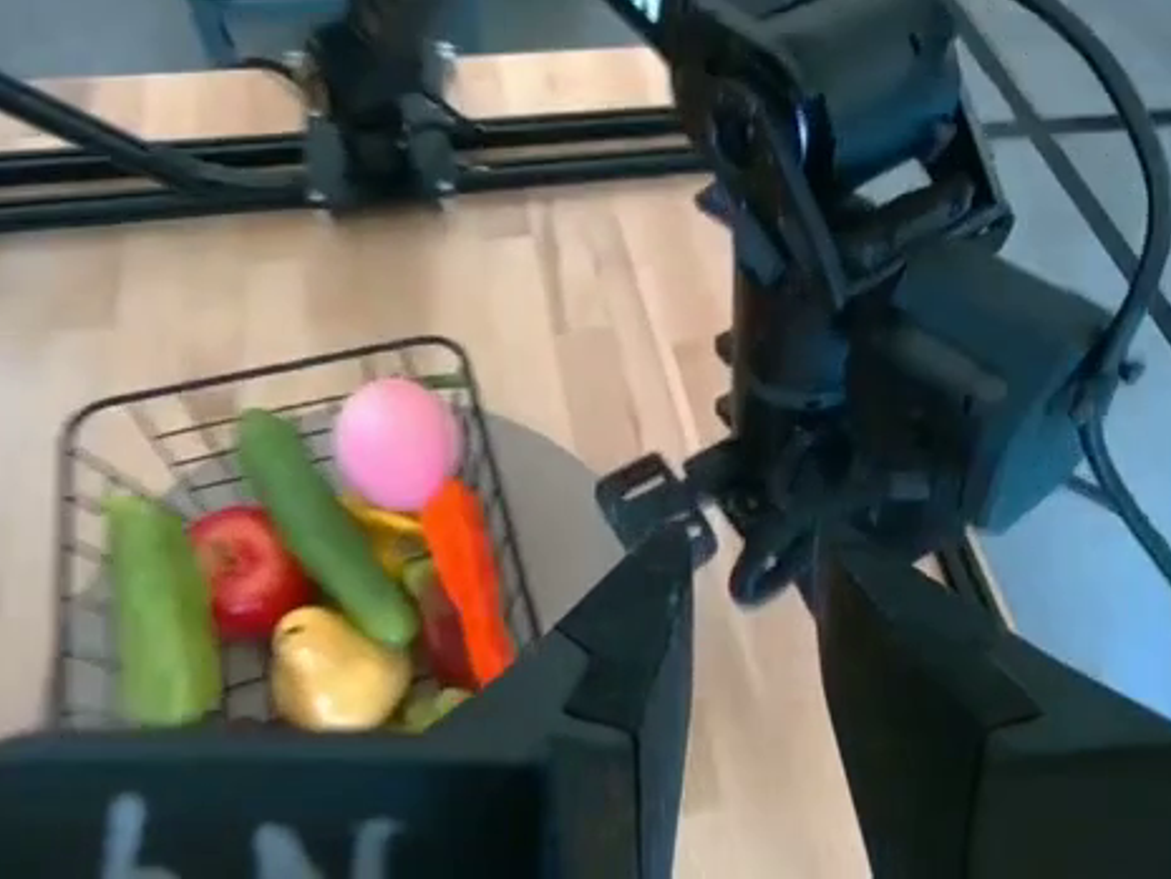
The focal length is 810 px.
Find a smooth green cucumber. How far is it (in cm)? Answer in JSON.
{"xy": [326, 540], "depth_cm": 46.2}
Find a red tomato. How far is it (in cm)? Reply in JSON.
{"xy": [253, 572], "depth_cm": 46.8}
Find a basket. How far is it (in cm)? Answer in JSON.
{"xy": [147, 442], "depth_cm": 58.1}
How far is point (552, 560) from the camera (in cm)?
56.4
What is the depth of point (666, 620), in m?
0.075
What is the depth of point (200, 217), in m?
0.694
